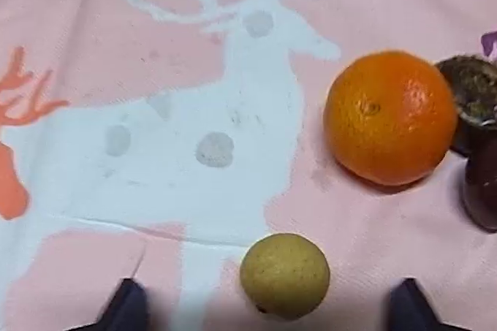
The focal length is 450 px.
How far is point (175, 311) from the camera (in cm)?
12.3
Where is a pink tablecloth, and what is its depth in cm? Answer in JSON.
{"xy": [128, 104], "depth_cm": 16.3}
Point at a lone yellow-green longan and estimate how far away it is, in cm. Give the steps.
Pixel: (285, 275)
Endpoints: (245, 296), (324, 256)
Span in the image = sqrt((324 - 245)**2 + (296 - 256)**2) = 89 px
Physical span ~ 2.3 cm
Depth = focal length * physical span / span in the image = 450 * 2.3 / 89 = 11.6 cm
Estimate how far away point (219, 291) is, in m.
0.127
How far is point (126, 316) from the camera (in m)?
0.098
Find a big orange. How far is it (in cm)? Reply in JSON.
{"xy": [389, 116], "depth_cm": 13.0}
